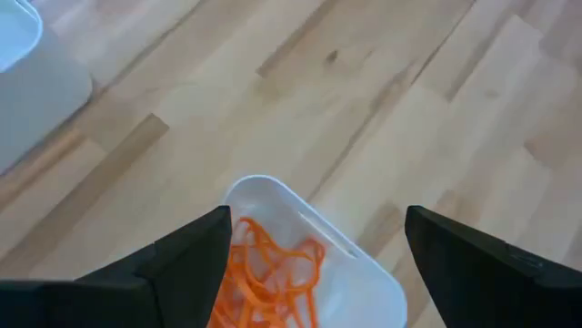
**How far back from the lens is the surface at (204, 14)?**
0.300 meters

**Distance of the surface at (483, 178) from camera < 0.2 meters? Reply YES or NO.**
NO

**which is nearer, the surface at (532, 19) or the surface at (546, 189)**
The surface at (546, 189)

**For the log: distance between the surface at (532, 19) and the surface at (2, 123)?**
0.538 meters

**In this picture, how far from the camera is the surface at (2, 123)?**
0.215 meters

